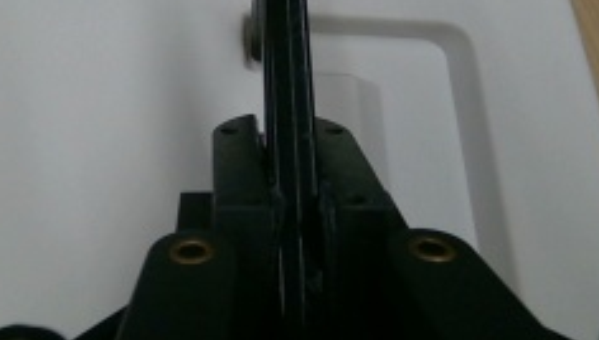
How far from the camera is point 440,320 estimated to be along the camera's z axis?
62 mm

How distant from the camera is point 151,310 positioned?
0.060 metres

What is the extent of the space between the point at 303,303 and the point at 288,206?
0.014 metres

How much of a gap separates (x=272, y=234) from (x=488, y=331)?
0.031 metres

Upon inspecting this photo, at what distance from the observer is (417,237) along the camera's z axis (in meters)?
0.075

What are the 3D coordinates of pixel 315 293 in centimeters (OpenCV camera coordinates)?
(0.2, 1.7, 8.2)

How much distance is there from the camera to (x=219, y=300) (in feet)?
0.204

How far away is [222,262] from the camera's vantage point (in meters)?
0.068

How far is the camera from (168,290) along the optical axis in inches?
2.50

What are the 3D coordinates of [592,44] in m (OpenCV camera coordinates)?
(0.179, -0.078, 0.357)

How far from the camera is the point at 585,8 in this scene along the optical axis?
1.193ft

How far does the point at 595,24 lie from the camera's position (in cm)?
36.1

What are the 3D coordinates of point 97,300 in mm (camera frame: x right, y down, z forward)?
(-56, 36, 149)

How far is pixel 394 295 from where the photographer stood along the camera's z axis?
0.229 ft
